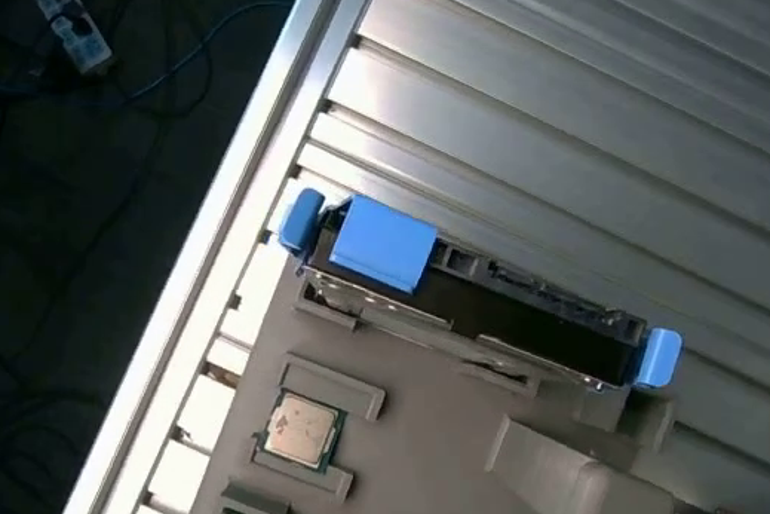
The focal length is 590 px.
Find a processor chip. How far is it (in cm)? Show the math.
Pixel: (300, 433)
Endpoints: (271, 419), (332, 442)
Apparent size = sqrt((332 - 271)^2 + (442 - 419)^2) = 65 px
True size ≈ 3.4 cm
Depth = focal length * true size / apparent size = 590 * 3.4 / 65 = 30.9 cm
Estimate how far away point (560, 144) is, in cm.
32.3
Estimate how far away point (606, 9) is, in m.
0.32
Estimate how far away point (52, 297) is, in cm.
110.7
